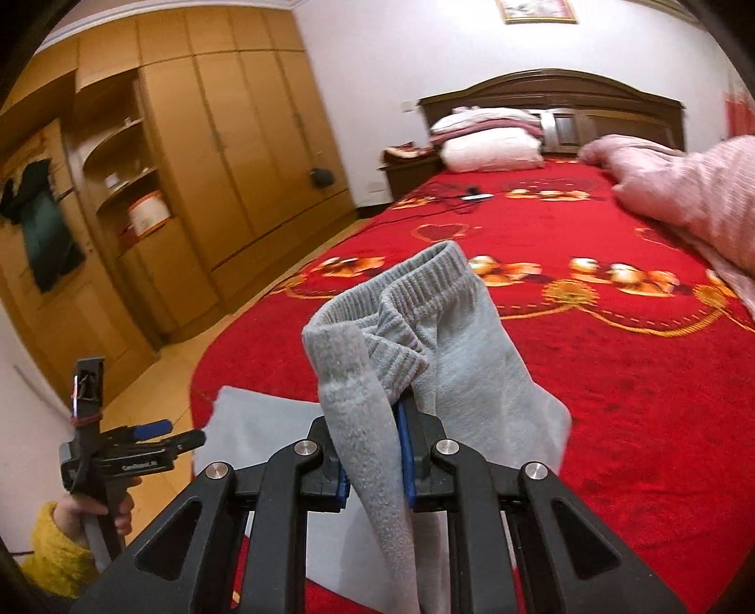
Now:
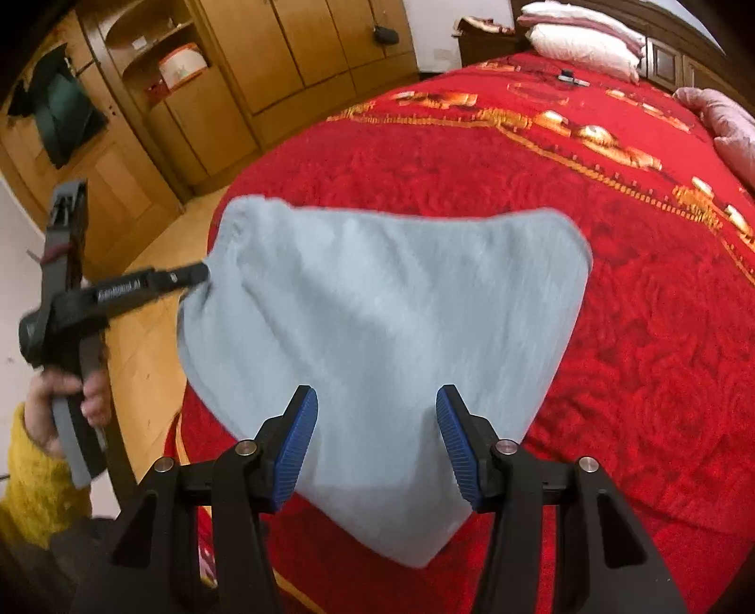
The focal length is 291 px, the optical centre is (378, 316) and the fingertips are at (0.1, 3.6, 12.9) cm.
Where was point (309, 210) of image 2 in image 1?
[259, 394]
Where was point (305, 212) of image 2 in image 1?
[256, 395]
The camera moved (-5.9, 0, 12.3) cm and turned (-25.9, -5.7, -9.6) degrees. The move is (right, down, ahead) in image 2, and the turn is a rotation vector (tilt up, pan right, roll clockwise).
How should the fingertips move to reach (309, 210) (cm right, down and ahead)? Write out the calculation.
In image 1: (259, 394)
Lens distortion: too large to triangulate
Estimated depth ≈ 23.9 cm
Right of the camera ≈ -6.0 cm
Down from the camera ≈ -9.4 cm
Offset = (right, down, depth) - fingertips = (-6.0, -9.4, 23.9) - (0.1, 3.6, 12.9) = (-6.1, -13.0, 11.0) cm
Between the fingers? no
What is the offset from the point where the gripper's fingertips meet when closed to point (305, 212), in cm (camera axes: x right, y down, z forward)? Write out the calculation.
In image 1: (256, 395)
Lens distortion: too large to triangulate
Estimated depth ≈ 23.8 cm
Right of the camera ≈ -6.4 cm
Down from the camera ≈ -9.2 cm
Offset = (right, down, depth) - fingertips = (-6.4, -9.2, 23.8) - (0.1, 3.6, 12.9) = (-6.5, -12.8, 10.9) cm
Between the fingers? no
